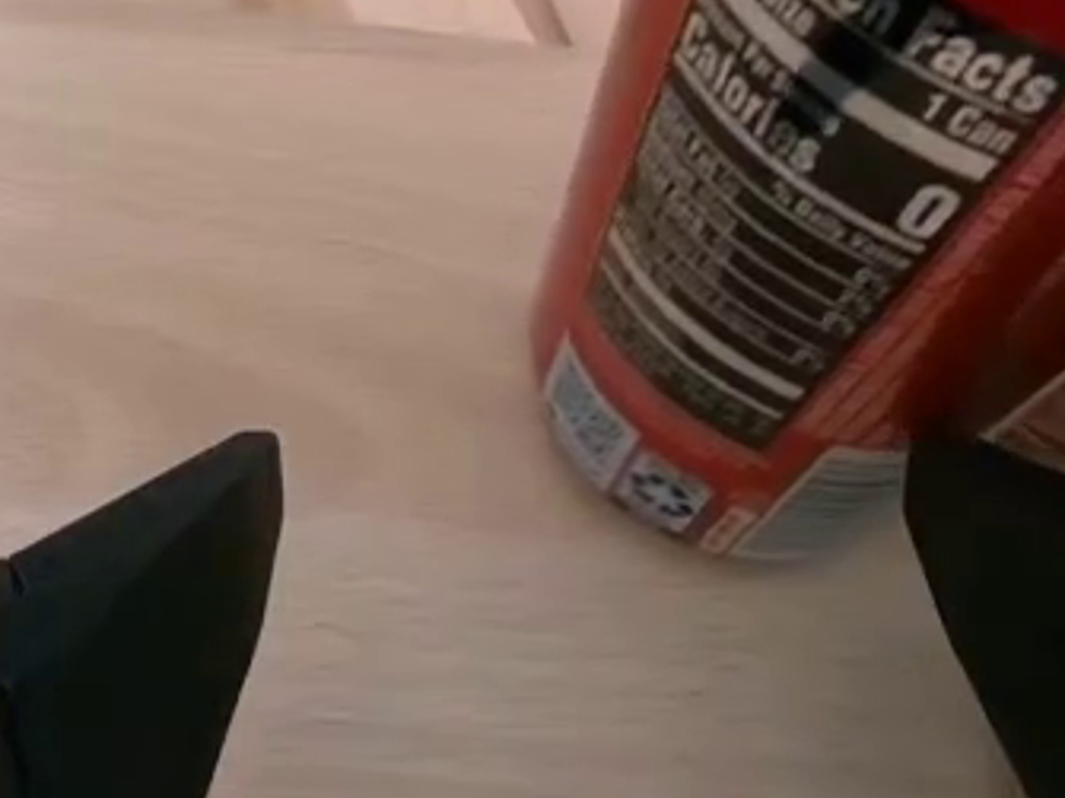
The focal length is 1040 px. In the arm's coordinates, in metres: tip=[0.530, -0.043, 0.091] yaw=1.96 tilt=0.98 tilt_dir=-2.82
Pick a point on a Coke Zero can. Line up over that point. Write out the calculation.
Coke Zero can: pixel (996, 125)
Going straight down, the gripper lands at: (543, 621)
Gap right in the picture: about 0.022 m
Gap up in the picture: about 0.007 m
Picture right, in the arm's axes = (cos(yaw), sin(yaw)) = (cos(1.96), sin(1.96)) = (-0.379, 0.925)
Picture up, in the arm's axes = (-sin(yaw), cos(yaw)) = (-0.925, -0.379)
Move = gap right * picture right + gap up * picture up = 0.022 * (-0.379, 0.925) + 0.007 * (-0.925, -0.379) = (-0.015, 0.018) m
Target = tip + move = (0.530, -0.043) + (-0.015, 0.018) = (0.515, -0.025) m
Length of the move = sqrt((-0.015)^2 + 0.018^2) = 0.023 m
Lined up before the move (within 0.02 m)? 0.023 >= 0.02, so no
